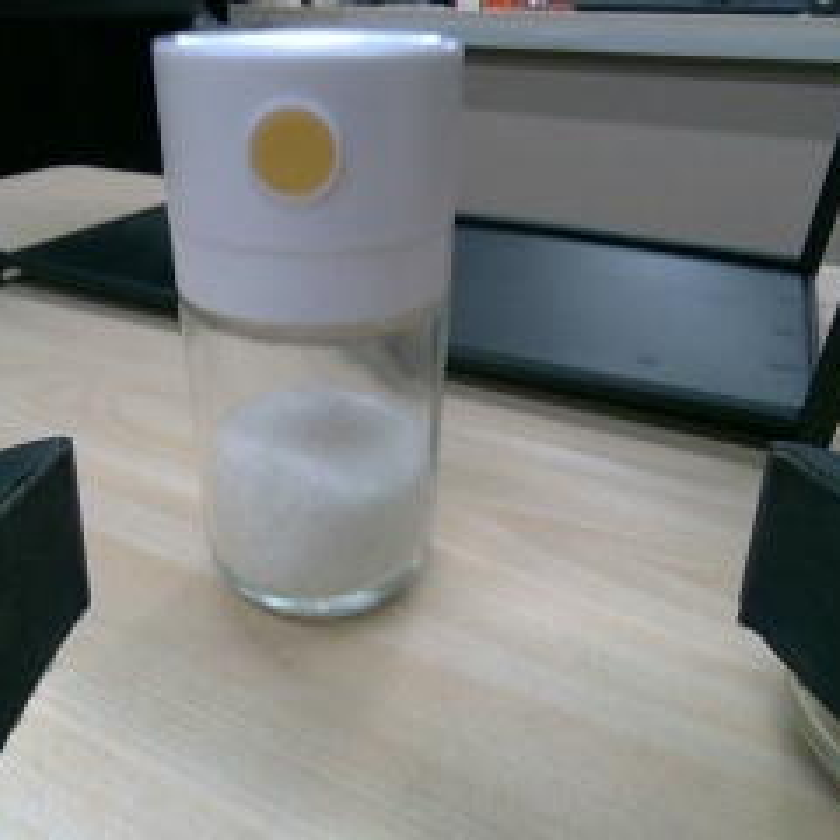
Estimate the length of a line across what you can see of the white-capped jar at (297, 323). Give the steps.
Actual size ≈ 5.5 cm
Opposite edges: (183, 323), (446, 323)
Apparent size = 446 - 183 = 263 px
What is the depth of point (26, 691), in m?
0.081
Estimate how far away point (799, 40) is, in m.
1.278
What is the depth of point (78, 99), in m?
1.316
